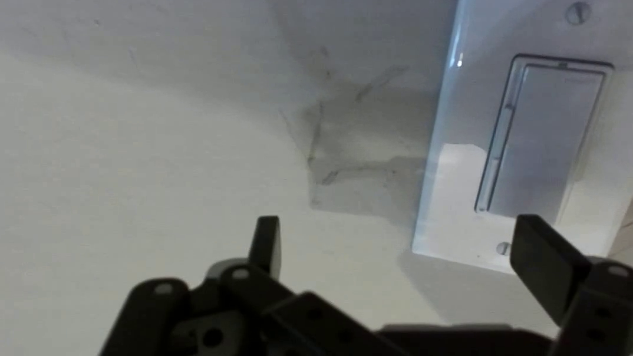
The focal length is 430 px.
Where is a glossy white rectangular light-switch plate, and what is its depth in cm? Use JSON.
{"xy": [623, 127], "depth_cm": 15.7}
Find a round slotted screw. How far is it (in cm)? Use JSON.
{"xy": [577, 12], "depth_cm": 14.7}
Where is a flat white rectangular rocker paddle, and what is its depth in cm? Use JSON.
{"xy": [549, 141], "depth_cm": 16.5}
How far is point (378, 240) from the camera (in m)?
0.212
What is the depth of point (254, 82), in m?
0.196
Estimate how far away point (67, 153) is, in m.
0.243
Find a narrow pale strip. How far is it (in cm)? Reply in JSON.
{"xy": [496, 155], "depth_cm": 17.3}
